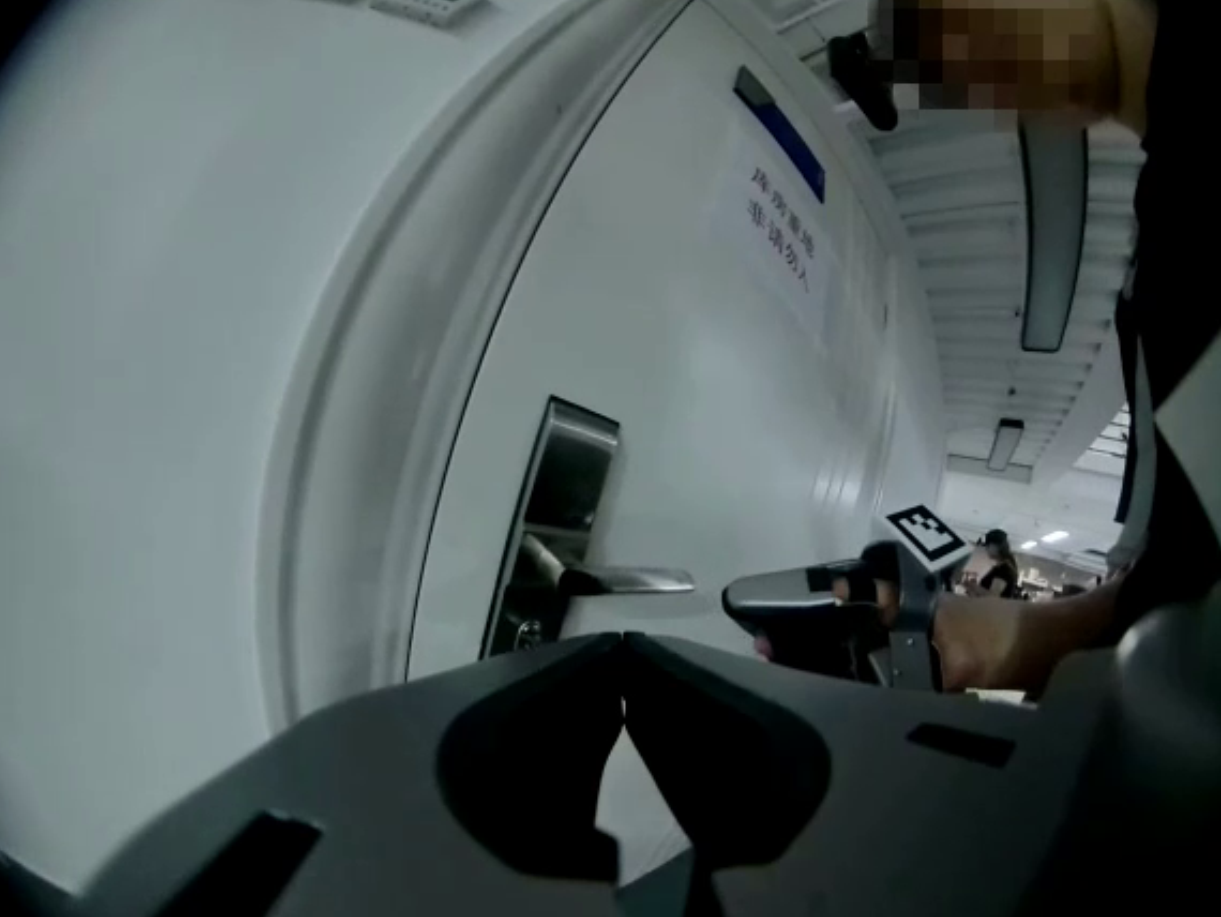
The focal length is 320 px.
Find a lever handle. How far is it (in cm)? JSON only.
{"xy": [573, 579], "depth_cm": 22.6}
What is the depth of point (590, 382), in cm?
27.0
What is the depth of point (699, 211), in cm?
30.4
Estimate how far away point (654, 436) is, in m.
0.32
